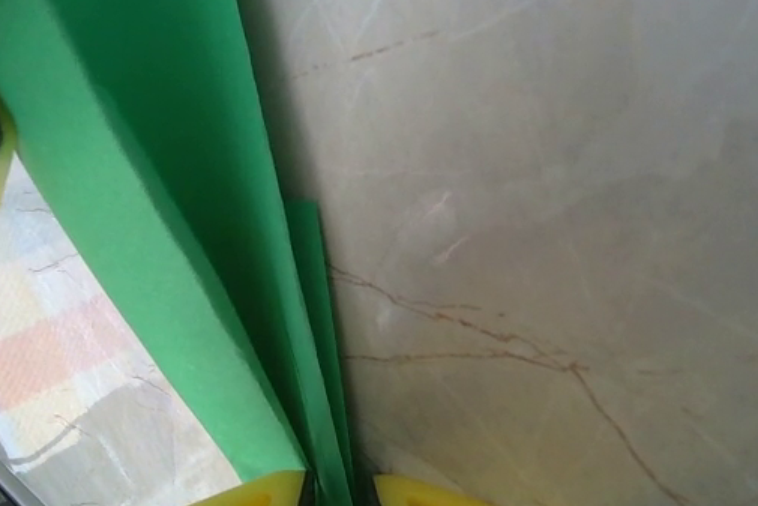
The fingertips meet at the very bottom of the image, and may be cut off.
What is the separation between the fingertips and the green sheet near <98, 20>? 2.9 in.
